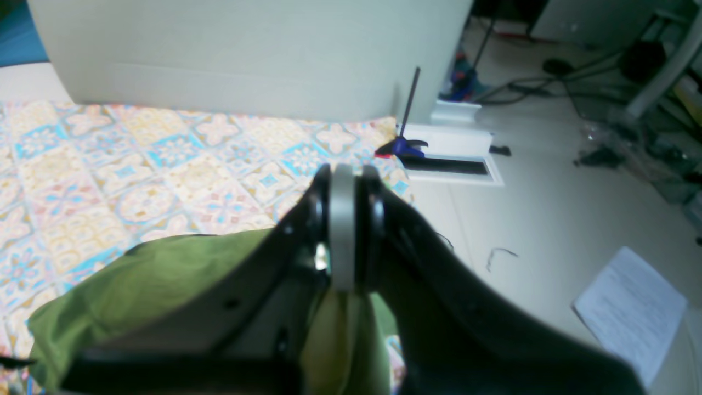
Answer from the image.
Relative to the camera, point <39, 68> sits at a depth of sixty-six centimetres.
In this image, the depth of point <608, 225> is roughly fifty-eight centimetres.
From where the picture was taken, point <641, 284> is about fifty-one centimetres away.
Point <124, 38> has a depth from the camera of fifty-one centimetres.
